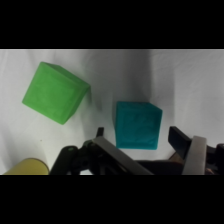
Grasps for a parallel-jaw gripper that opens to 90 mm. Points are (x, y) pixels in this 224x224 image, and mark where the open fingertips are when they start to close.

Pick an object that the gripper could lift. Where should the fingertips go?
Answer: [[105, 122], [163, 123]]

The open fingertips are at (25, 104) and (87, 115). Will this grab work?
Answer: Yes

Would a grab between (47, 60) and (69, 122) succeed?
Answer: Yes

